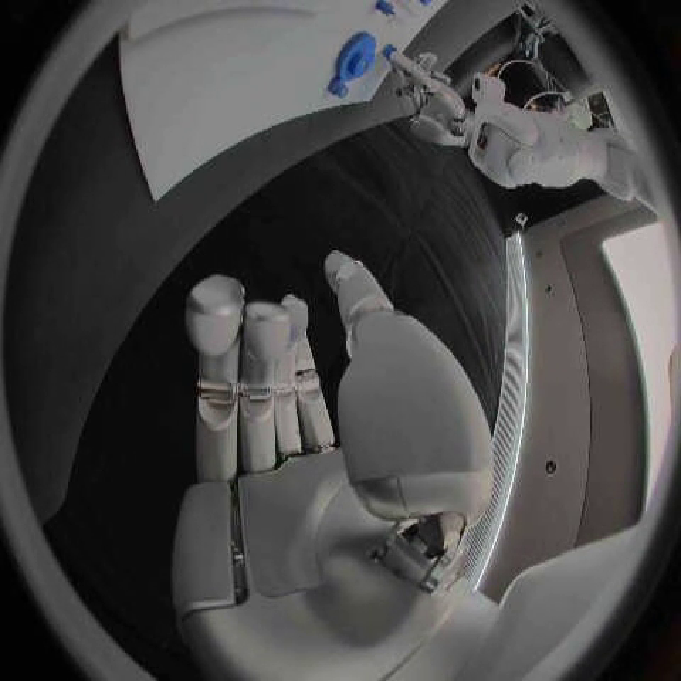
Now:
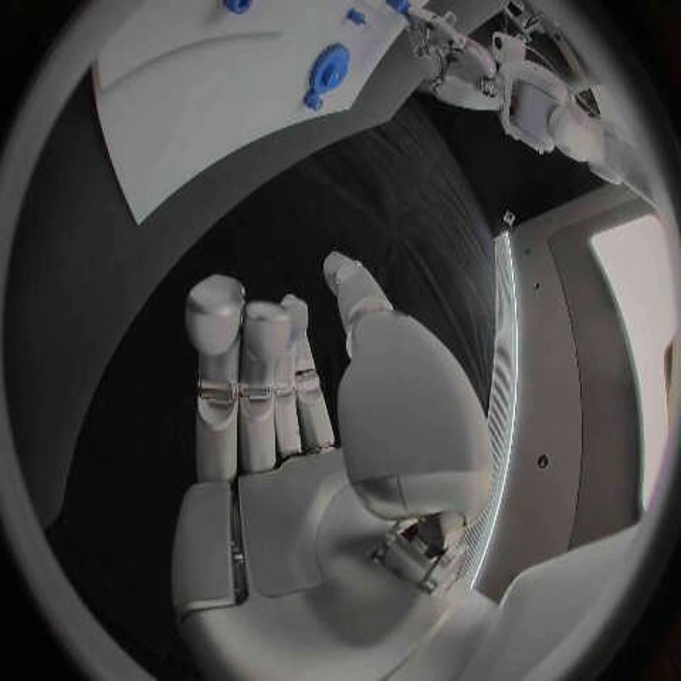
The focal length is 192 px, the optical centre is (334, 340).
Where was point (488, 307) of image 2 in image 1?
[499, 308]
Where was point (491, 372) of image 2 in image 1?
[501, 372]
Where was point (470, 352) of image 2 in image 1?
[481, 353]
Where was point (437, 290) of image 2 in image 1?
[450, 288]
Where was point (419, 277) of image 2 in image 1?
[432, 275]
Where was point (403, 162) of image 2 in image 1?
[417, 159]
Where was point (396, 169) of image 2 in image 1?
[410, 165]
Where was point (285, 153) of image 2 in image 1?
[306, 142]
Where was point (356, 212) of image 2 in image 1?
[371, 207]
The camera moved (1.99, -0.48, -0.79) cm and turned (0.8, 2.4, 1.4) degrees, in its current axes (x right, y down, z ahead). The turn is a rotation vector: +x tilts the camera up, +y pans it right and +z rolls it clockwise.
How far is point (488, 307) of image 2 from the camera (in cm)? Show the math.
Match in image 1: (499, 308)
Lens distortion: too large to triangulate
Depth by eye ≈ 157.5 cm
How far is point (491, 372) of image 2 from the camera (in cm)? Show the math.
Match in image 1: (501, 372)
Lens distortion: too large to triangulate
Depth by eye ≈ 149.4 cm
